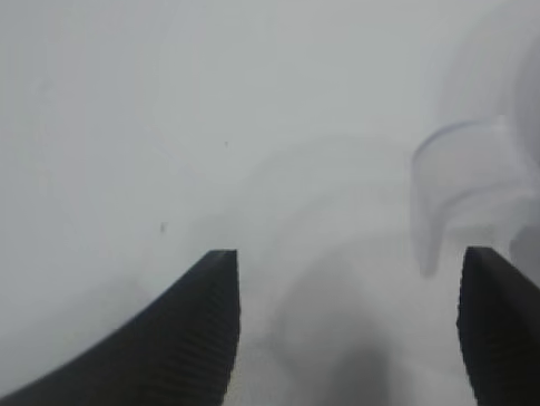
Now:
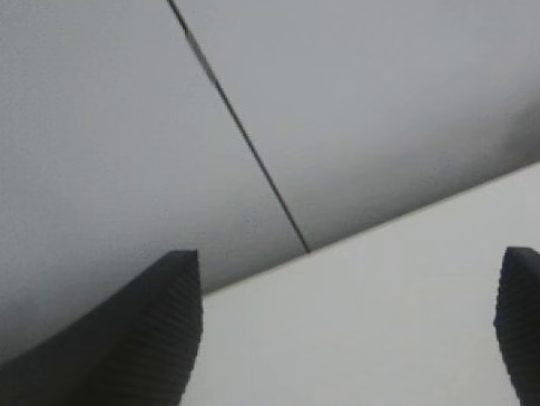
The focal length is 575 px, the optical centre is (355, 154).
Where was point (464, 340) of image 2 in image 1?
[305, 1]
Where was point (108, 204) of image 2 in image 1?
out of view
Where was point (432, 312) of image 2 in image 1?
out of view
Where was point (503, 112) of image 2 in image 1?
out of view
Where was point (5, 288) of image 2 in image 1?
out of view
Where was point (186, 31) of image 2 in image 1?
out of view
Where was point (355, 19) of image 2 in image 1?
out of view
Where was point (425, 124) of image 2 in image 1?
out of view
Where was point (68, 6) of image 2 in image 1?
out of view
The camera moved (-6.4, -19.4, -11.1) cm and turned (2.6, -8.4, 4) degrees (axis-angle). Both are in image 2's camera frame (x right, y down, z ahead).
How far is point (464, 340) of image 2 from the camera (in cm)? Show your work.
In image 1: (305, 1)
Lens distortion: small
With the camera's turn undone = (305, 1) rotated by (-2.6, 8.4, -4) degrees = (380, 30)
Disparity in y = 30 − 340 = -310 px
Pixels from centre = 30 − 154 = -124 px
Depth = (focal length × move down − pixels from centre × move ahead) / disparity = (575 × (-19.4) − (-124) × (-11.1)) / (-310) = (-11155 − 1376.4) / (-310) = -12531.4 / (-310) = 40.4 cm
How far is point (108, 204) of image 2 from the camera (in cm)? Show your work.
In image 1: out of view, so can't triangulate
Depth by eye ≈ 47.3 cm
